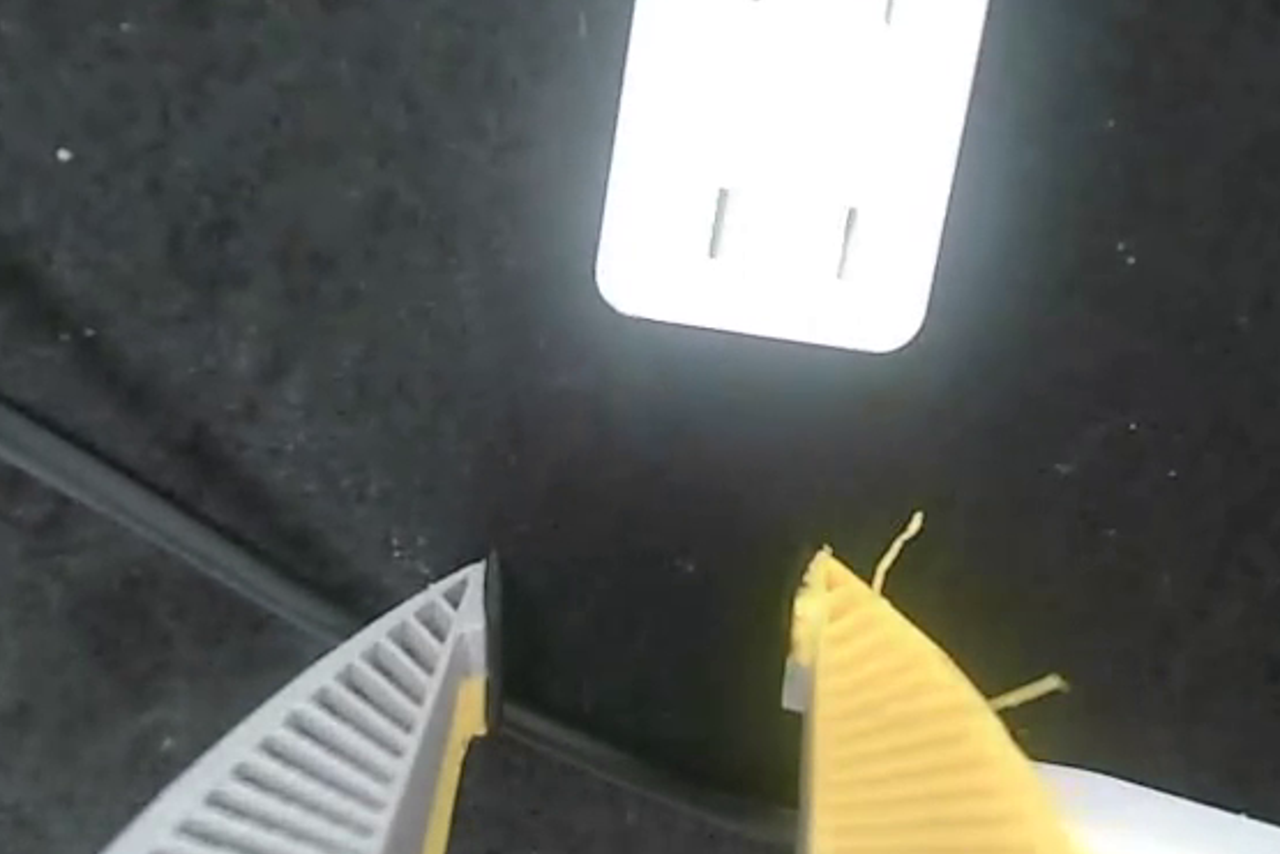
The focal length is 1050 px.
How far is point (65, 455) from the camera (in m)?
0.114
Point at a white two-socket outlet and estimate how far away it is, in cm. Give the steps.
Pixel: (803, 49)
Opposite edges: (624, 86), (960, 135)
Apparent size = √((960 - 624)² + (135 - 86)²) = 340 px
True size ≈ 3.1 cm
Depth = focal length · true size / apparent size = 1050 · 3.1 / 340 = 9.6 cm
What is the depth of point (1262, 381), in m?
0.132
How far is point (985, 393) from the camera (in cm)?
12.5
